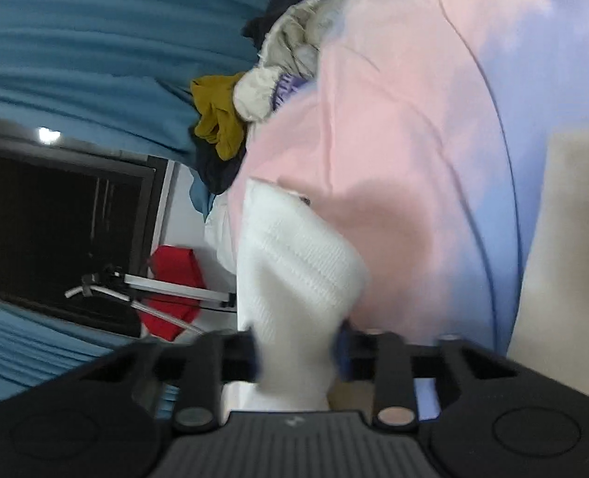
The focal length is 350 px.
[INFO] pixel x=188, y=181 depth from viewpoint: 1354 millimeters
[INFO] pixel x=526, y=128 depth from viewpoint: 145 millimeters
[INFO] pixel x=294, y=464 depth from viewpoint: 47 millimeters
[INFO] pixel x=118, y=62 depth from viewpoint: 1003 millimeters
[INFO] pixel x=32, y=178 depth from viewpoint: 1300 millimeters
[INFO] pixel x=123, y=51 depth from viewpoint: 990 millimeters
